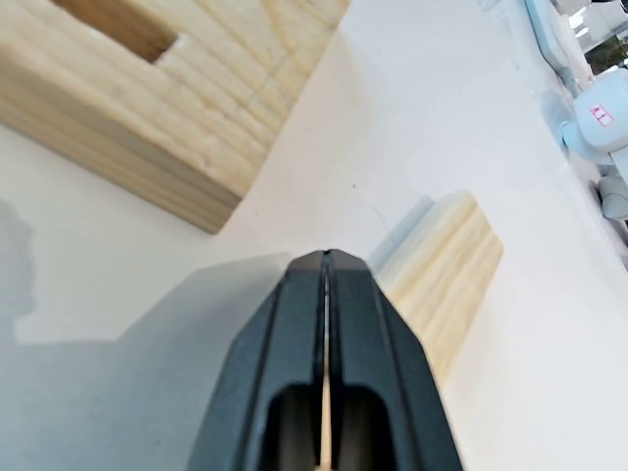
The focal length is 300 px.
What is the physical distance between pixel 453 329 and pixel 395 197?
0.07 metres

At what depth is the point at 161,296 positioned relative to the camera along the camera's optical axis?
0.08m

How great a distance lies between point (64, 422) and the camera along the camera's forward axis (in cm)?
6.5

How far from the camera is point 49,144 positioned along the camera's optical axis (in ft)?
0.25

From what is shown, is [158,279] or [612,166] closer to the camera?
[158,279]

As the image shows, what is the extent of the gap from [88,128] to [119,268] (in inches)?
1.36

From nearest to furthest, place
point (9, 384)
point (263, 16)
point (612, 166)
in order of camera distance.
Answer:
point (9, 384)
point (263, 16)
point (612, 166)

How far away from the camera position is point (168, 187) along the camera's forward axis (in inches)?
3.14

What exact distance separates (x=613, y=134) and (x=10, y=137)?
41.9 centimetres

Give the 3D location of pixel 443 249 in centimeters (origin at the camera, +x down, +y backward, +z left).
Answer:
(0.0, -13.0, -5.4)

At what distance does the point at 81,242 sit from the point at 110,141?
0.087 feet

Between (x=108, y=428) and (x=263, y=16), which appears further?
(x=263, y=16)

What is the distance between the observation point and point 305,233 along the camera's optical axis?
11.1 centimetres

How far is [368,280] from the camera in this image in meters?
0.08

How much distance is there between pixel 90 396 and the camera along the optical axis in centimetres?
6.8

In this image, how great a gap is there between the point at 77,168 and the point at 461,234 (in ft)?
0.48

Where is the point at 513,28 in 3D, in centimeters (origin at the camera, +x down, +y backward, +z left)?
(-27.6, -37.0, -24.3)

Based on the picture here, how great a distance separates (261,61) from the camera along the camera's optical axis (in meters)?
0.09

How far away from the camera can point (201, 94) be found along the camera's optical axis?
0.08m

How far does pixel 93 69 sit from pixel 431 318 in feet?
0.42

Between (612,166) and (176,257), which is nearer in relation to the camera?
(176,257)

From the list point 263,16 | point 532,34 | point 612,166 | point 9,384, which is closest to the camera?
point 9,384

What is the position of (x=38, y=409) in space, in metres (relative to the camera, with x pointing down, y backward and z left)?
(0.035, -0.063, 0.061)
